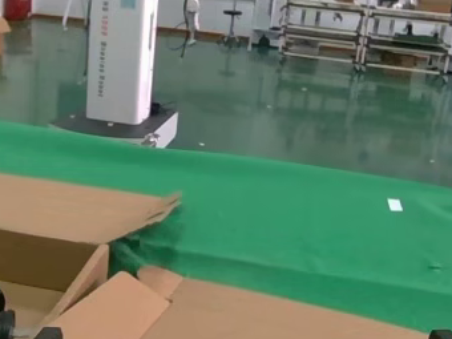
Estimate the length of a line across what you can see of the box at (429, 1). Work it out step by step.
Actual size ≈ 38.1 cm
Edges: (417, 0), (451, 4)
Apparent size = √((451 − 417)² + (4 − 0)²) = 34 px
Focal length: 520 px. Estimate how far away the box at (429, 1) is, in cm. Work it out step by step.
Depth = focal length × actual size / apparent size = 520 × 38.1 / 34 = 582.7 cm
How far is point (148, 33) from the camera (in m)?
2.561
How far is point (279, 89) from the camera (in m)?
4.901
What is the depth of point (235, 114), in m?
4.007
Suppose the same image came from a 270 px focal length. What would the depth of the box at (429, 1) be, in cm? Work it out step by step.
Depth = focal length × actual size / apparent size = 270 × 38.1 / 34 = 302.6 cm
